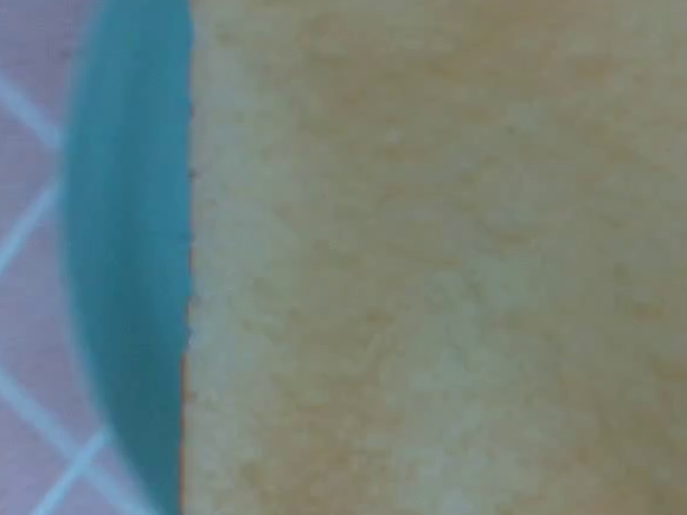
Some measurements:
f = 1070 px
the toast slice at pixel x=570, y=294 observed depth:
5.0 in
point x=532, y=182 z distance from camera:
5.0 in
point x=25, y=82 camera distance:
9.9 in
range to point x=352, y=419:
5.4 in
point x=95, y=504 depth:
9.8 in
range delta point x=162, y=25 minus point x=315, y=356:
3.3 in
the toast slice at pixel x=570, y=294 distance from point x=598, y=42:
1.2 in
